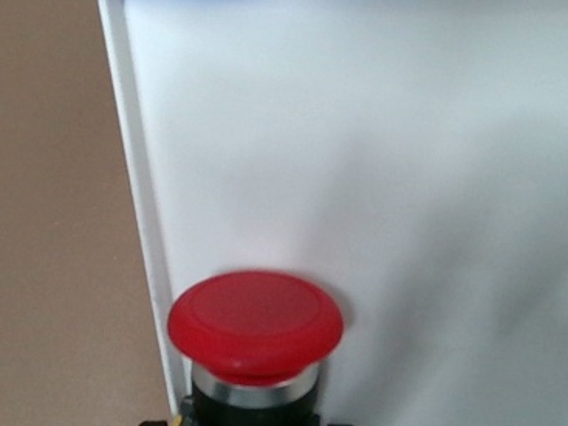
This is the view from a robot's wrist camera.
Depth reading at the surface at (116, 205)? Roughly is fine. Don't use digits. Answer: Thirty-one centimetres.
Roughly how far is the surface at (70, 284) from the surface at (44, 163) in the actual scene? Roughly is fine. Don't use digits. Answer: Seven centimetres.
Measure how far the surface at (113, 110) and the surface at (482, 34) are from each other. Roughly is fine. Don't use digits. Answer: Twenty-one centimetres.
